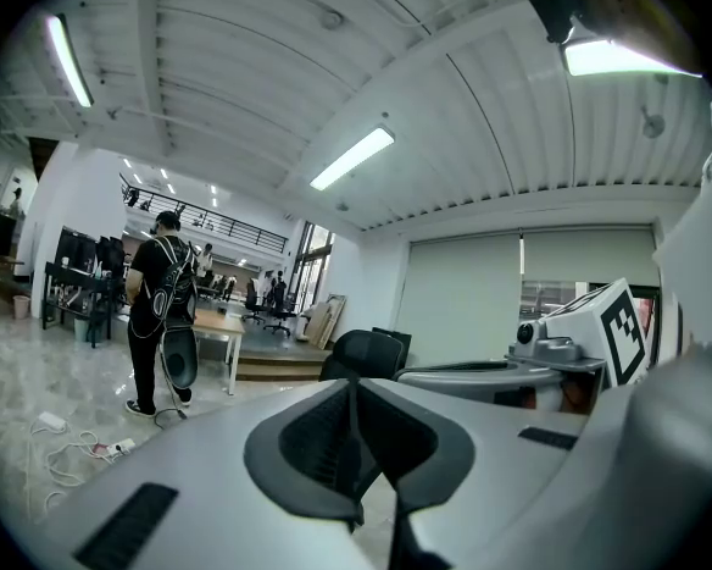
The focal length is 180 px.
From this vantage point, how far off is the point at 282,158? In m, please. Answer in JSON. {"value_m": 1.99}
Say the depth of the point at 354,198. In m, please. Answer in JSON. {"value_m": 2.77}
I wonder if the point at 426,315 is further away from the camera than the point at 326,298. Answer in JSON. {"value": false}
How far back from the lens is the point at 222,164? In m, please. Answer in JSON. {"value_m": 2.10}
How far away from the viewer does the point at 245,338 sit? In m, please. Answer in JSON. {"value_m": 3.01}
